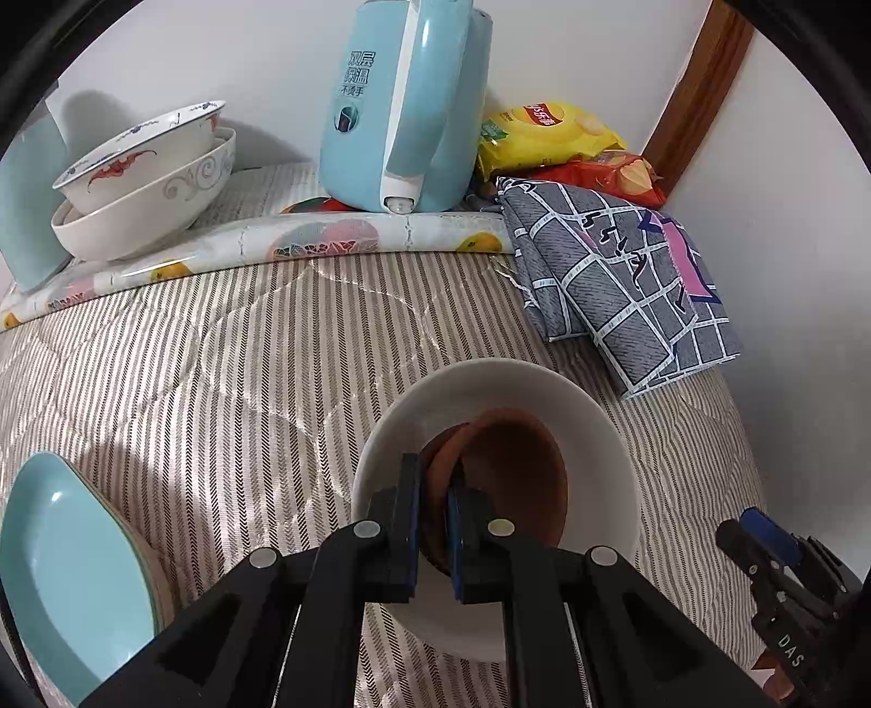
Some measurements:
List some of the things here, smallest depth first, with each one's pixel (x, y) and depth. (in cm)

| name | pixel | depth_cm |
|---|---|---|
| white bowl | [603, 507] | 13.2 |
| gray patterned cloth | [225, 415] | 16.1 |
| gray patterned cloth | [627, 276] | 23.7 |
| red snack bag | [628, 176] | 24.9 |
| yellow chip bag | [538, 135] | 26.3 |

